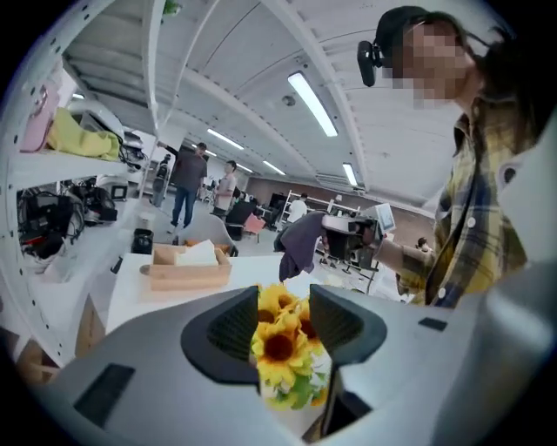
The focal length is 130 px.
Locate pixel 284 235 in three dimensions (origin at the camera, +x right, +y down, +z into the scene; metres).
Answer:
(0.006, 0.027, 0.256)

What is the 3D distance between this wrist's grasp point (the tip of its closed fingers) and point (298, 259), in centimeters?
14.1

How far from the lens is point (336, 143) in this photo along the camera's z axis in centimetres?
260.8

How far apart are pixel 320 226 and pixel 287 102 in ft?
6.714

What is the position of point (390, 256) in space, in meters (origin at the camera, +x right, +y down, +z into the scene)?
(0.262, 0.083, 0.257)

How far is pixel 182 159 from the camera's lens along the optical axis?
1.927 metres

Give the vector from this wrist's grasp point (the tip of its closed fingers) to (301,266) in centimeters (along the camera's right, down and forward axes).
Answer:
(3.2, 3.2, 13.4)

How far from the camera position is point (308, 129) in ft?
8.243

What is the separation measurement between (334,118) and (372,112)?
667 millimetres

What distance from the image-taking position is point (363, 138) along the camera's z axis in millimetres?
2063

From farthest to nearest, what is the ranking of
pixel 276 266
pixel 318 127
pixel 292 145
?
1. pixel 292 145
2. pixel 318 127
3. pixel 276 266

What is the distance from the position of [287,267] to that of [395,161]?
134.79 inches

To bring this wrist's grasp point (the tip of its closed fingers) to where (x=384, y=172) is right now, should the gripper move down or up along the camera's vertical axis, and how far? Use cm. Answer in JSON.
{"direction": "up", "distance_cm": 134.6}

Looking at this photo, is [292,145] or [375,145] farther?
[292,145]

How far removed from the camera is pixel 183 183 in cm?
202.3

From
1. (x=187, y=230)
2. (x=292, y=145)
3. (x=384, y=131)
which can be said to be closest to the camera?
(x=187, y=230)

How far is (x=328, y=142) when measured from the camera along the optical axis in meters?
2.701

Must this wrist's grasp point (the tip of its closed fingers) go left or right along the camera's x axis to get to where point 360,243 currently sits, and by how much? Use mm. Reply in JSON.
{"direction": "right", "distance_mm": 178}

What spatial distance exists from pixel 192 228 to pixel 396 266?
130.8 centimetres

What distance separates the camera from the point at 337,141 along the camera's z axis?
2536 mm

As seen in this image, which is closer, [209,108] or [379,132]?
[379,132]

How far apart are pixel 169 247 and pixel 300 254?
39.6cm

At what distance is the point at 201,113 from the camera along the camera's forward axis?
9.049 feet

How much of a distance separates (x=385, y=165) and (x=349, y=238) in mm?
3514

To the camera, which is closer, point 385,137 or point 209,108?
point 385,137

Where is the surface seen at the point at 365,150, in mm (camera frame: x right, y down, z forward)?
(1844, -1559, 2353)

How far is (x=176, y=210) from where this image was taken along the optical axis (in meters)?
2.149
